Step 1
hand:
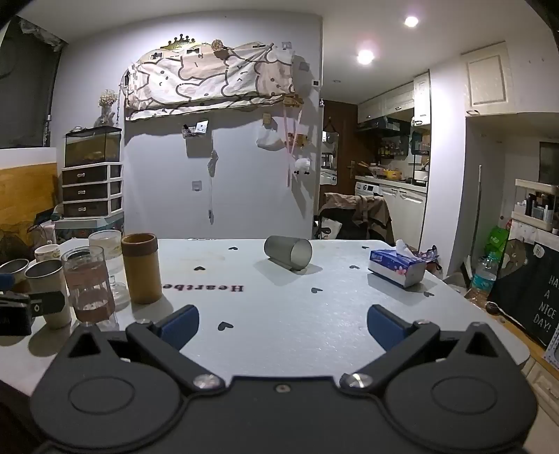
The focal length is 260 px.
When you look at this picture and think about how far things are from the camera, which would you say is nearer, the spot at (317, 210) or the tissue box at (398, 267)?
the tissue box at (398, 267)
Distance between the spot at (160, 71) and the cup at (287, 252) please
1.291 m
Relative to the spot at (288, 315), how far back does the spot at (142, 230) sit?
0.928 m
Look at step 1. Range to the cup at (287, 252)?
0.605 m
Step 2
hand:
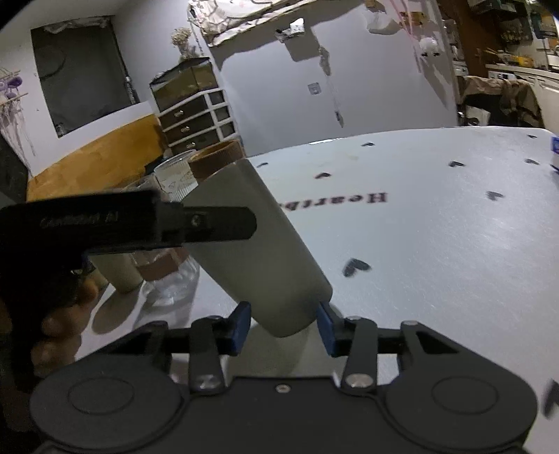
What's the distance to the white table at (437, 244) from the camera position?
0.218 m
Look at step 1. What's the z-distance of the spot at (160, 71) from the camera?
1.088 m
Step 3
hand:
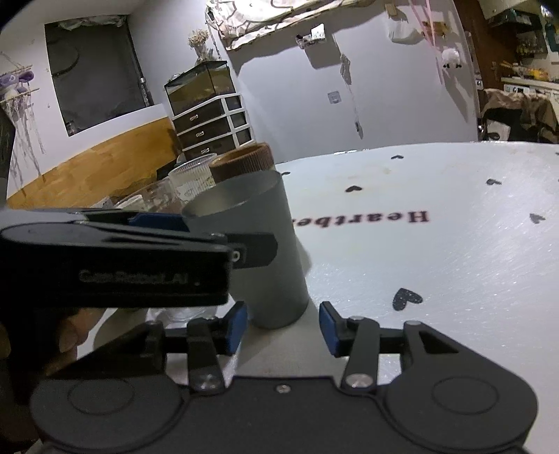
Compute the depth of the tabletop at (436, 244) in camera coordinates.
0.229 m
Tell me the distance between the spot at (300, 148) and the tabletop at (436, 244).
1.129 m
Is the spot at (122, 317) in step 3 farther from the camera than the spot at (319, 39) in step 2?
no
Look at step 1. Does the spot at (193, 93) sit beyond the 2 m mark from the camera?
no
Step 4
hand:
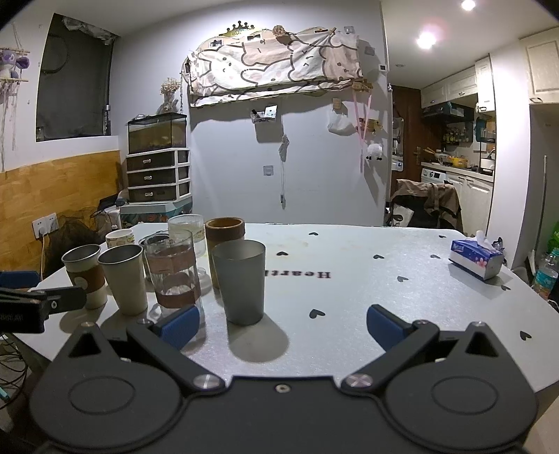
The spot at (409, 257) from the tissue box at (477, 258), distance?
0.171 m
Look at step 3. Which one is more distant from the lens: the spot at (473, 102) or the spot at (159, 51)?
the spot at (159, 51)
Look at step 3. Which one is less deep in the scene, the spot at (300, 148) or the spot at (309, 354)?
the spot at (309, 354)
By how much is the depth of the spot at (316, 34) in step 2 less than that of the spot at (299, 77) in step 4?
0.261 m
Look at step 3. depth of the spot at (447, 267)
0.199 m
